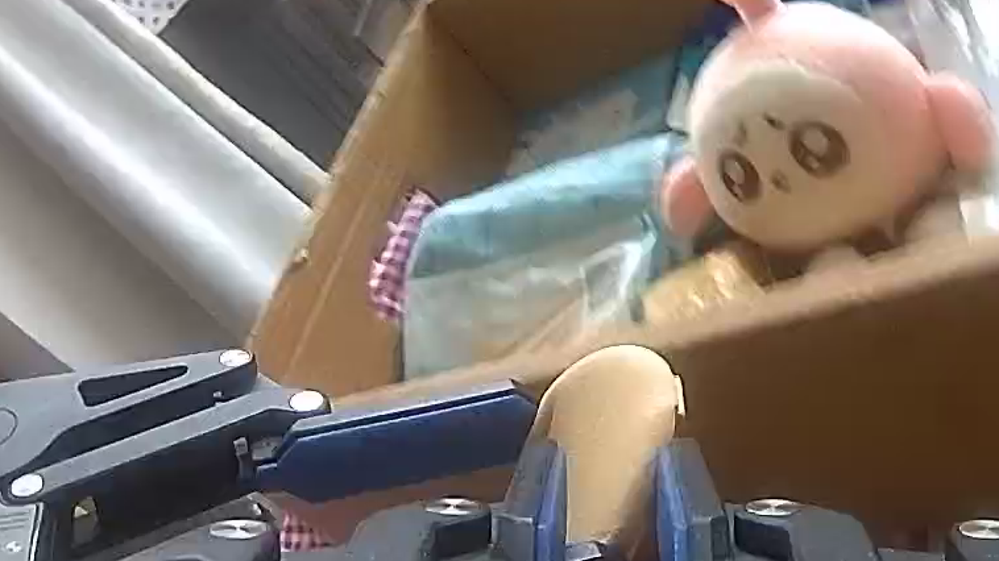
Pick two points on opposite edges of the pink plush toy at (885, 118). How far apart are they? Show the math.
Physical span ≈ 10.5 cm
Edge pixels: (693, 88), (991, 135)
Span in pixels = √((991 - 693)² + (135 - 88)²) = 302 px
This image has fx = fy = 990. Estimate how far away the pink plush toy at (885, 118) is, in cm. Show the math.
Distance = focal length · physical span / span in pixels = 990 · 10.5 / 302 = 34.4 cm
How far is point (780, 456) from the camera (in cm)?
24.9
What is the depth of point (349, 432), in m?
0.193
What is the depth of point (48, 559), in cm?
15.8
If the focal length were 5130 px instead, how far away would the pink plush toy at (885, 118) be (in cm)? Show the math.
Distance = focal length · physical span / span in pixels = 5130 · 10.5 / 302 = 178.4 cm
